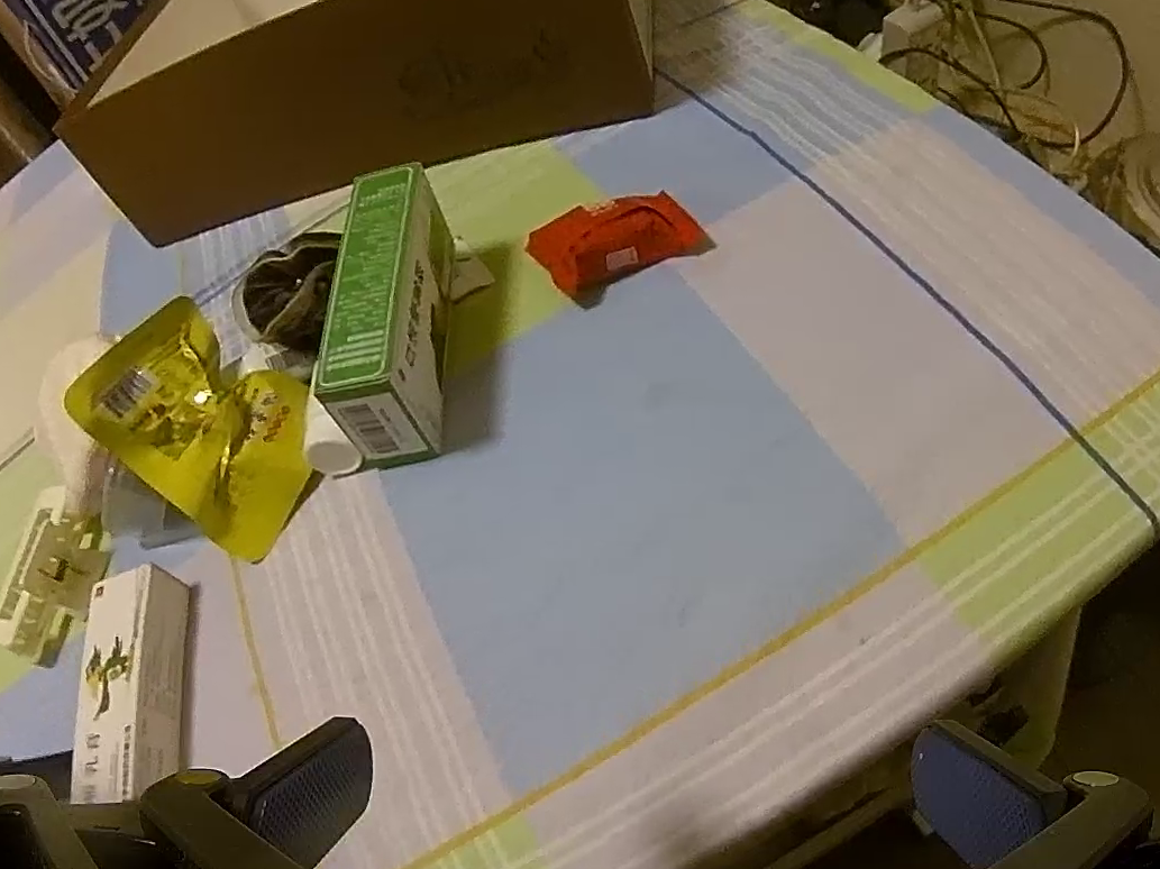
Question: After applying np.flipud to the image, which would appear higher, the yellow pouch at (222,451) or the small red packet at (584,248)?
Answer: the yellow pouch

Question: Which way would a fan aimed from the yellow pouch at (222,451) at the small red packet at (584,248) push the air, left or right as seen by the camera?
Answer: right

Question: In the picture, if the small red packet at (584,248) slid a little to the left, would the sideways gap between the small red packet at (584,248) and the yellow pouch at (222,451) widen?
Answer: no

